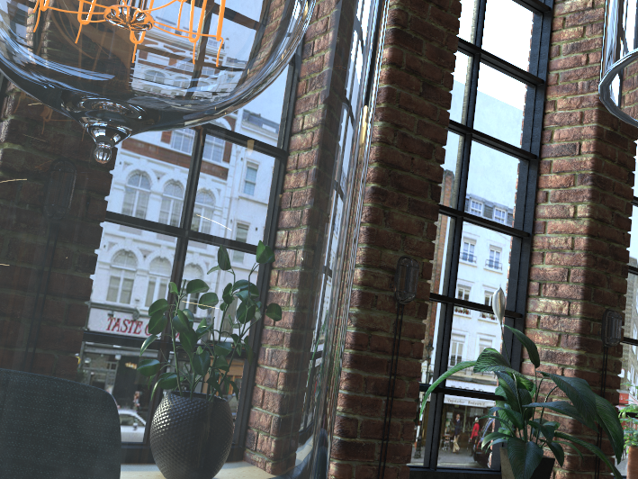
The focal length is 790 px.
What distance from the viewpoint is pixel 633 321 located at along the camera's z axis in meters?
4.15

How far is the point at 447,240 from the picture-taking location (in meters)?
3.23

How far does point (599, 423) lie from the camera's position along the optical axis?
3.19m

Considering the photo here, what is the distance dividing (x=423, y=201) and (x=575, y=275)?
99 centimetres

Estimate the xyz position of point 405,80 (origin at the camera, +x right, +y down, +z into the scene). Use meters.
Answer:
(0.28, -0.52, 2.63)

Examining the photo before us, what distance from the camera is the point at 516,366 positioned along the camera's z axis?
3.47 metres

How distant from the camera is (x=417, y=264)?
259 centimetres

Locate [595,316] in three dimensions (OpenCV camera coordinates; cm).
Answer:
(109, 30, 337)

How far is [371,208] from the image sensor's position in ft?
8.33

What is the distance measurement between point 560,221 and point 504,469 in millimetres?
1037

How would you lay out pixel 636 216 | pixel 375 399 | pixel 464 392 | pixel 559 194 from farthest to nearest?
pixel 636 216 > pixel 559 194 > pixel 464 392 > pixel 375 399

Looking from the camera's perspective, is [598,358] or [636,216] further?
[636,216]

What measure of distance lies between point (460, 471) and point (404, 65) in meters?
1.60

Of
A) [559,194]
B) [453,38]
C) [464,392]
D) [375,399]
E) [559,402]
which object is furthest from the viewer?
[559,194]

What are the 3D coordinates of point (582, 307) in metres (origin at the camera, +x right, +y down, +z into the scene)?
(1.03, 0.26, 3.33)

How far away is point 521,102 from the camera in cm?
356

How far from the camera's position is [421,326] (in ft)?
8.80

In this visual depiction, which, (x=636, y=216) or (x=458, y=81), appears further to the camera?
(x=636, y=216)

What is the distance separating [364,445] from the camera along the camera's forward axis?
8.23 feet

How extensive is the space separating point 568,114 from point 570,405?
1.25 meters

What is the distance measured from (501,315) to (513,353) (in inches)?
18.8

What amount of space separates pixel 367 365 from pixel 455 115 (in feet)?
4.02

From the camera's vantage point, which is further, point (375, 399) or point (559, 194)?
point (559, 194)
